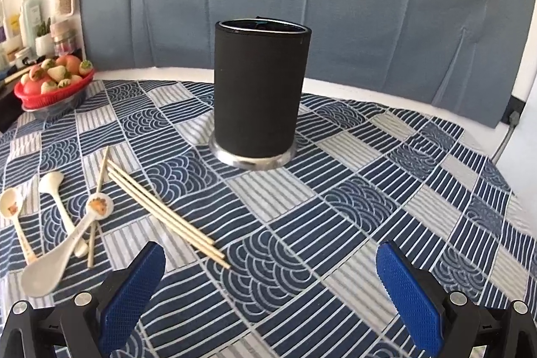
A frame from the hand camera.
Operator: What gripper opening do I need for the black holder cup (meters)?
Robot: 0.096
Operator: The thin pale wooden chopstick at (156, 210) and the patterned table covering: which one is nearer to the camera?
Robot: patterned table covering
